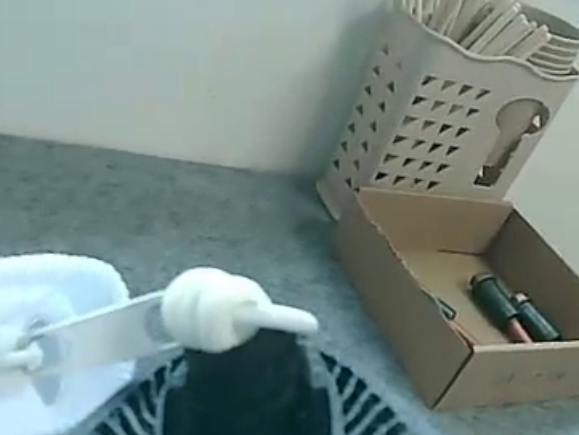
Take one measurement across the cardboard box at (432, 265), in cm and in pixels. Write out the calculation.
True span ≈ 18.8 cm
Edges: (362, 189), (556, 397)
Apparent span = √((556 − 362)² + (397 − 189)²) = 284 px
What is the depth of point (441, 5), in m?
0.53
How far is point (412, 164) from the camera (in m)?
0.53
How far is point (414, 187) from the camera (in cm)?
54.8
